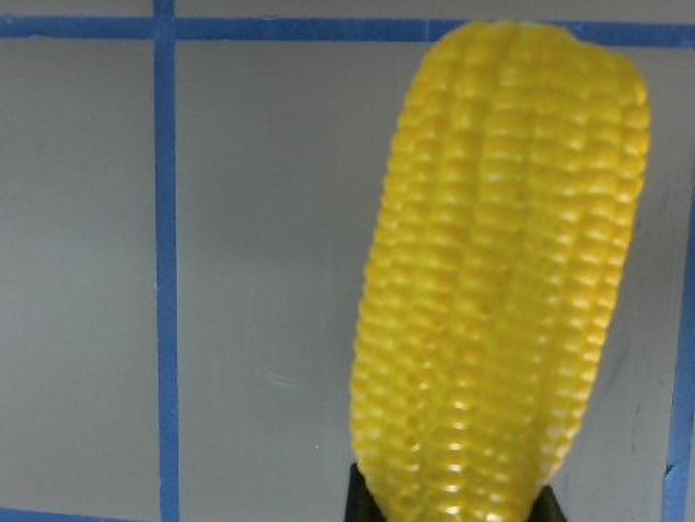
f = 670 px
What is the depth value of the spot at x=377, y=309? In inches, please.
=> ~5.4 inches
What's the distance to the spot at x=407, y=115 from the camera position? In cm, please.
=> ~13.5 centimeters
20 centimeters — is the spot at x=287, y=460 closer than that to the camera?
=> No
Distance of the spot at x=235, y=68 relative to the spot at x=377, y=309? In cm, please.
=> ~19.7 centimeters
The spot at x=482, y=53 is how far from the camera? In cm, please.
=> ~12.5 centimeters
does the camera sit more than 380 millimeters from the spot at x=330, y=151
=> No
